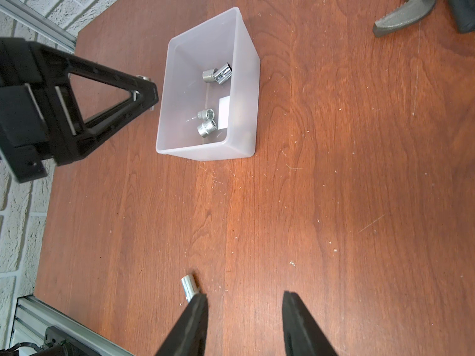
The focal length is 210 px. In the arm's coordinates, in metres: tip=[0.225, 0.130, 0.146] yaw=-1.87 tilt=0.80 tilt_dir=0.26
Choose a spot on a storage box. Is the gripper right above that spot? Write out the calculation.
Storage box: pixel (215, 43)
Going straight down, the gripper lands at: (313, 264)
Error right in the picture ≈ -0.103 m
Error up in the picture ≈ 0.254 m
Picture right, in the arm's axes = (cos(yaw), sin(yaw)) = (cos(-1.87), sin(-1.87)) = (-0.295, -0.956)
Picture up, in the arm's axes = (-sin(yaw), cos(yaw)) = (0.956, -0.295)
Move = error right * picture right + error up * picture up = -0.103 * (-0.295, -0.956) + 0.254 * (0.956, -0.295) = (0.273, 0.024) m
New position = tip + move = (0.225, 0.130) + (0.273, 0.024) = (0.498, 0.154) m
Distance to move = sqrt(0.273^2 + 0.024^2) = 0.274 m
Lined up (within 0.02 m)? 0.274 >= 0.02, so no
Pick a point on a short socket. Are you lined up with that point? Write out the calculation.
Short socket: pixel (207, 126)
Going straight down, the gripper lands at: (313, 264)
Error right in the picture ≈ -0.137 m
Error up in the picture ≈ 0.165 m
Picture right, in the arm's axes = (cos(yaw), sin(yaw)) = (cos(-1.87), sin(-1.87)) = (-0.295, -0.956)
Picture up, in the arm's axes = (-sin(yaw), cos(yaw)) = (0.956, -0.295)
Move = error right * picture right + error up * picture up = -0.137 * (-0.295, -0.956) + 0.165 * (0.956, -0.295) = (0.198, 0.082) m
New position = tip + move = (0.225, 0.130) + (0.198, 0.082) = (0.423, 0.212) m
Distance to move = sqrt(0.198^2 + 0.082^2) = 0.214 m
Lined up (within 0.02 m)? 0.214 >= 0.02, so no
